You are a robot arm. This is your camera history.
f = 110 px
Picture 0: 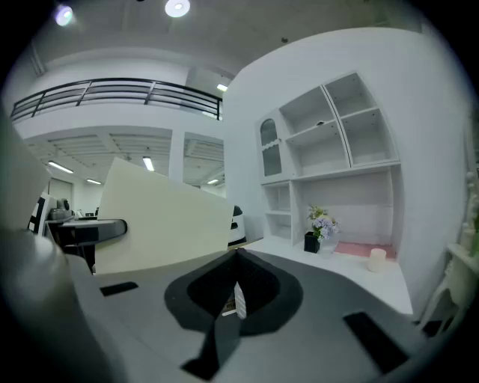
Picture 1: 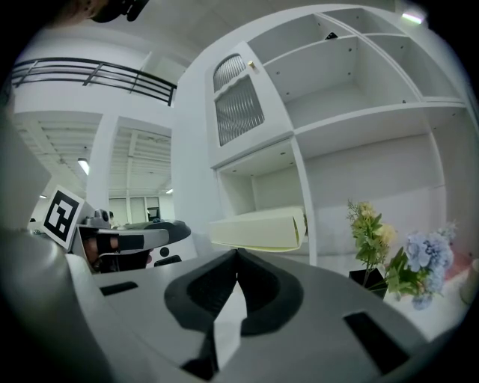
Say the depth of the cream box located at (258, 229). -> ~0.21m
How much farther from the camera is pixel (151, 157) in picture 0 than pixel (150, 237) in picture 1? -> 2.59m
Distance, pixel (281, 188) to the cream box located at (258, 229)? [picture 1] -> ~0.32m
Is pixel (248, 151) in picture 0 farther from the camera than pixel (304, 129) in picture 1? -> Yes
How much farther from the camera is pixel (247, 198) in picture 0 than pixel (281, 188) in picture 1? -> 1.06m
